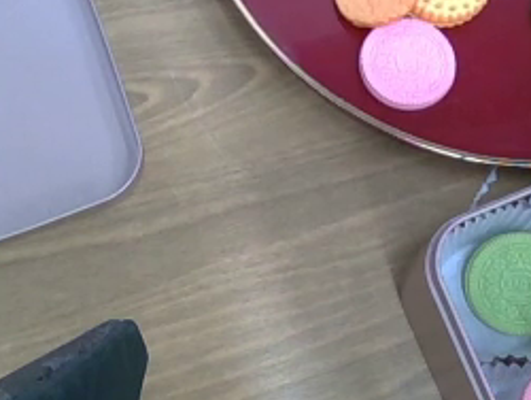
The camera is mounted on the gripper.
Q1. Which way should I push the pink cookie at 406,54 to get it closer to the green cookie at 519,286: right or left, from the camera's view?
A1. right

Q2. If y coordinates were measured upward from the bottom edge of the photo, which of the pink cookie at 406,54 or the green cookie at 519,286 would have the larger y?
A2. the pink cookie

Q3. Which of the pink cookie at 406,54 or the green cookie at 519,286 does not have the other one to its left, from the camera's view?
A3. the pink cookie

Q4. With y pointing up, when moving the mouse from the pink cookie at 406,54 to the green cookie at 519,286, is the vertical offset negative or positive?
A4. negative

